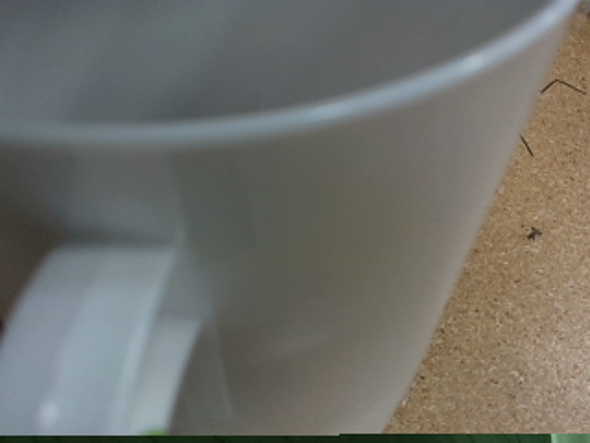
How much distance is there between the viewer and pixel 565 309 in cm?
22.9

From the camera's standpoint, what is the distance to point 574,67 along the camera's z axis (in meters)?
0.338

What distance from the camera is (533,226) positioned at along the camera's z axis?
10.11 inches

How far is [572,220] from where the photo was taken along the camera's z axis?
0.852 ft

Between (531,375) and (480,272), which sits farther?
(480,272)

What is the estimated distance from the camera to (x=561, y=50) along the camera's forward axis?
0.350 m

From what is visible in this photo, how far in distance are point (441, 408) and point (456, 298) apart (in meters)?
0.048

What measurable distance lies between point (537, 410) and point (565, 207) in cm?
10.5

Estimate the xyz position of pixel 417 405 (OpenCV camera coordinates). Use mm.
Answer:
(40, 65, 200)

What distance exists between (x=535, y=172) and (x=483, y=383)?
120mm

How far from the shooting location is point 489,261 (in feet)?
0.796

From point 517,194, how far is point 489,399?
107 mm

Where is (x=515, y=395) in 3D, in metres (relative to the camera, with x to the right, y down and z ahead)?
(0.076, 0.063, 0.204)

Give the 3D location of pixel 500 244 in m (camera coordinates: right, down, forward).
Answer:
(0.086, 0.010, 0.249)

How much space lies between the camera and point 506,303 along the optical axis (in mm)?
229

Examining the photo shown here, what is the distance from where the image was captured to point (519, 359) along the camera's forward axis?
0.214 metres

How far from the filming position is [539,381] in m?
0.208

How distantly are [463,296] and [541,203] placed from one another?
6.9cm

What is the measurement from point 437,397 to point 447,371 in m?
0.011
